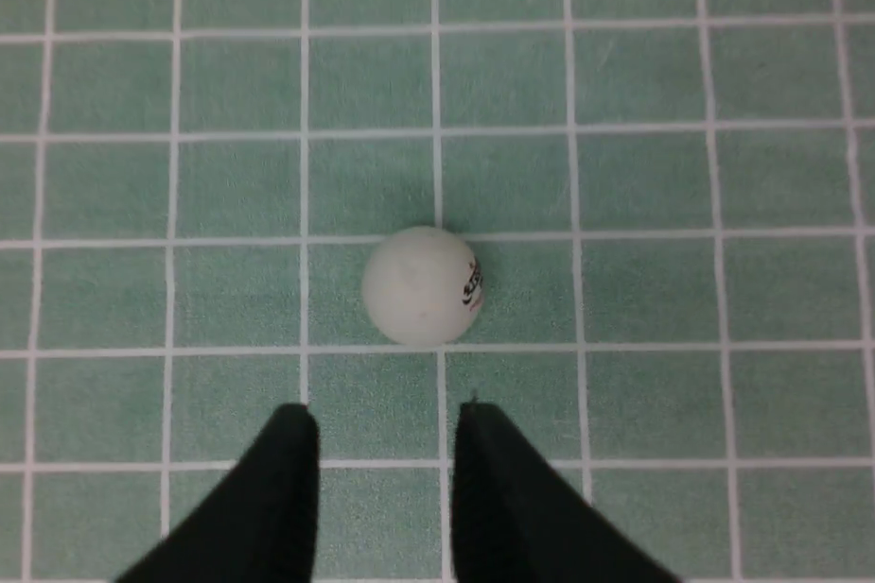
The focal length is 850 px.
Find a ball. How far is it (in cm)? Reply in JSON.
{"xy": [423, 279], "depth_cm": 27.4}
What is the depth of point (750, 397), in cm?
28.9
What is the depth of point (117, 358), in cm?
30.3
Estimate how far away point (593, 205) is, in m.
0.306
